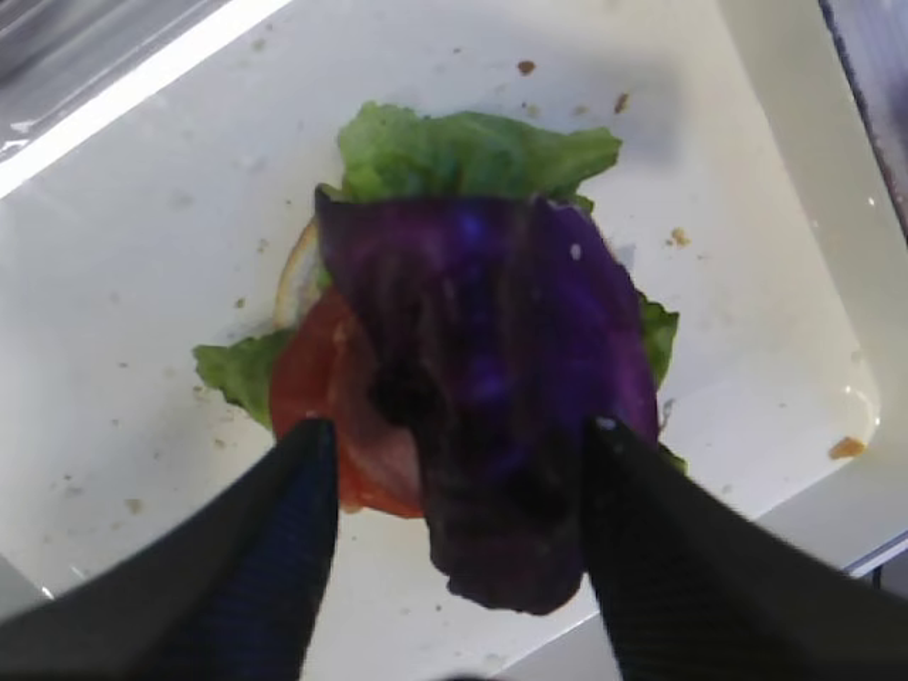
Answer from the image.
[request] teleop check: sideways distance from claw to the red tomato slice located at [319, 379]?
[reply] 29 mm left
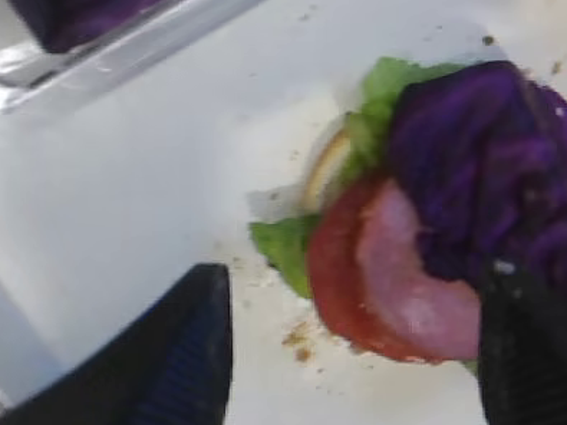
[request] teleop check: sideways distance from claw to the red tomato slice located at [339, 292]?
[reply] 4 mm left
